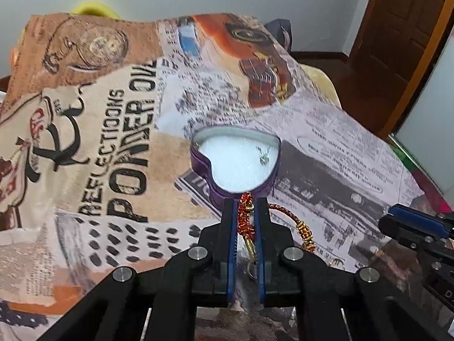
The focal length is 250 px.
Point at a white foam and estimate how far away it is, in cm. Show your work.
Location: (238, 170)
Edges: (203, 154), (270, 173)
Span in pixels = sqrt((270 - 203)^2 + (173 - 154)^2) = 70 px
Actual span ≈ 7.3 cm
Depth = focal length * actual span / span in pixels = 250 * 7.3 / 70 = 26.1 cm
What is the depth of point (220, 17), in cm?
71.4
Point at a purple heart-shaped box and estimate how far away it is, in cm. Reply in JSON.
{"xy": [200, 163], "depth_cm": 25.4}
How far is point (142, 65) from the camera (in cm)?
36.5
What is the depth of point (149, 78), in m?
0.35
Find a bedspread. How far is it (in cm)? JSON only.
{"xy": [89, 186], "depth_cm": 21.0}
